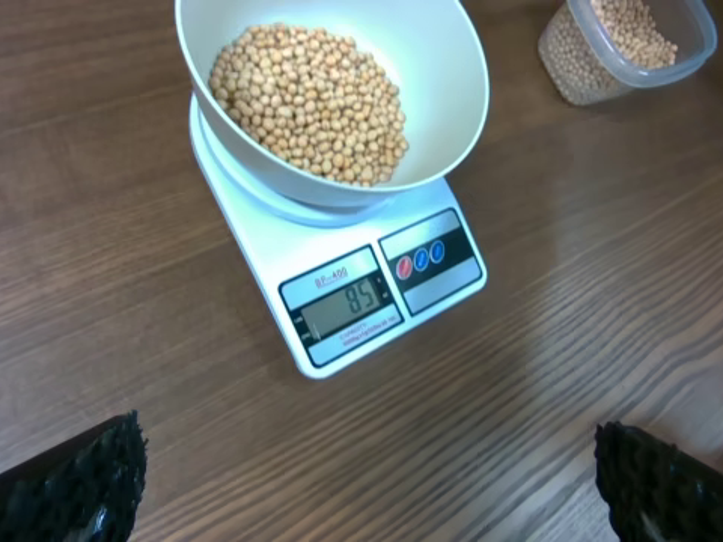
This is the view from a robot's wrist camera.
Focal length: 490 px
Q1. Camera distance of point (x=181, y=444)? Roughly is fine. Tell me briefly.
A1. Roughly 27 cm from the viewpoint.

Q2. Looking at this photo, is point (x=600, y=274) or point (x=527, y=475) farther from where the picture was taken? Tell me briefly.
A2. The more distant is point (x=600, y=274).

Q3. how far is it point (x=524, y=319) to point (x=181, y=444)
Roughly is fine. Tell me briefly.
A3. That's roughly 25 cm.

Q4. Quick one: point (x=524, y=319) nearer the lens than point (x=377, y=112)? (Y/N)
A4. N

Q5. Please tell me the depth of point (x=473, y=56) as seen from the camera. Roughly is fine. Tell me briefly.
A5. It's 28 cm away.

